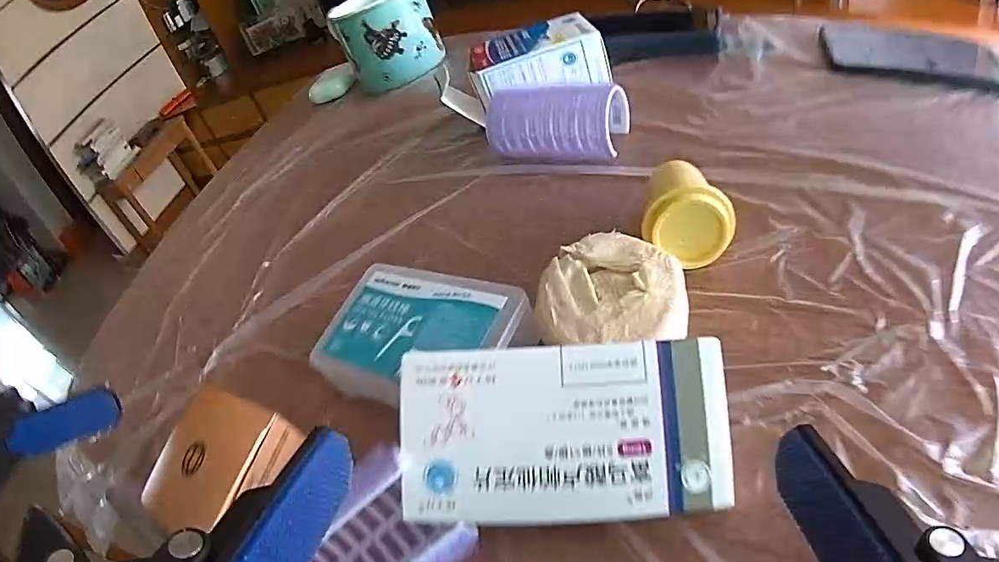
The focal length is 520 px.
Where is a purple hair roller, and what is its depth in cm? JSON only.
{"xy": [547, 119], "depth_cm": 26.0}
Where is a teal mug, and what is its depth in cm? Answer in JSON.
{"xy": [387, 31], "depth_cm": 36.6}
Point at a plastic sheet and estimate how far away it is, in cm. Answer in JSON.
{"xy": [929, 284], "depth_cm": 17.4}
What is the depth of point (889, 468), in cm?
13.7
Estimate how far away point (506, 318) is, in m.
0.18
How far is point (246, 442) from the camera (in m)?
0.14
